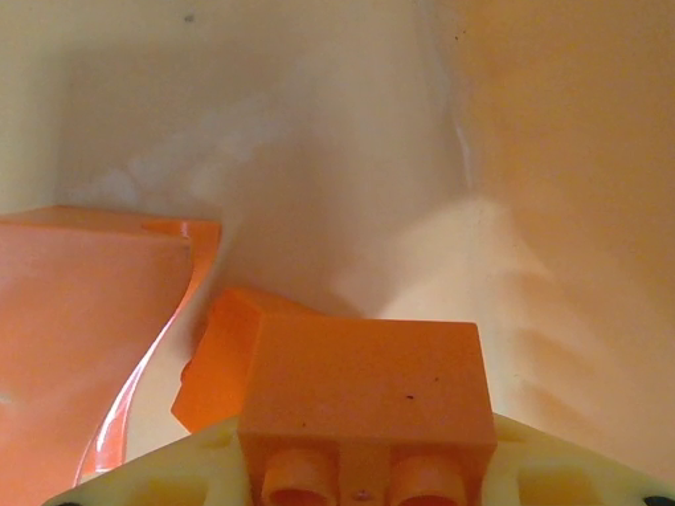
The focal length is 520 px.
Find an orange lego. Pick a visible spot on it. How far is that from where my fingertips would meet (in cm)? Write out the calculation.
Where the fingertips would meet: pixel (359, 441), depth ≈ 9.3 cm
Orange lego: pixel (368, 437), depth ≈ 6.5 cm
Forward = object depth − fingertip depth = 6.5 − 9.3 = -2.8 cm
Right of the fingertips ≈ 0.1 cm
Down from the fingertips ≈ -1.1 cm
Straight-line distance = √(forward² + right² + down²) = √((-2.8)² + 0.1² + (-1.1)²) = 3.0 cm
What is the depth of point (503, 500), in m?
0.063
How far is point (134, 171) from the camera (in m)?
0.119
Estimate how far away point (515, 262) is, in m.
0.133
